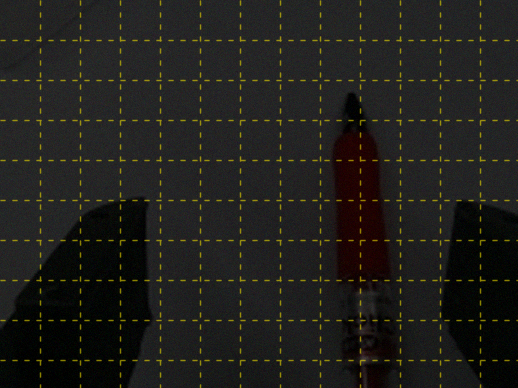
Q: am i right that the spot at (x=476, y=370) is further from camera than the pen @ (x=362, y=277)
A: Nope
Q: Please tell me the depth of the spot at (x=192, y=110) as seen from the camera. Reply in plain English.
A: The depth is 163 millimeters.
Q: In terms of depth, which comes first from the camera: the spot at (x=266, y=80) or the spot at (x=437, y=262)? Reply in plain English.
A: That's the spot at (x=437, y=262).
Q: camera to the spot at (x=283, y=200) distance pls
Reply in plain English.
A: Depth: 146 millimeters.
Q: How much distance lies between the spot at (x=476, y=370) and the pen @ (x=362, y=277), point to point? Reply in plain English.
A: Somewhere around 39 millimeters.
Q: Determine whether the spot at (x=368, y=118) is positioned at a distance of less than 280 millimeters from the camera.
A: Yep
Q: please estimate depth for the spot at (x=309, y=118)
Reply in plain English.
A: Estimated at 160 millimeters.
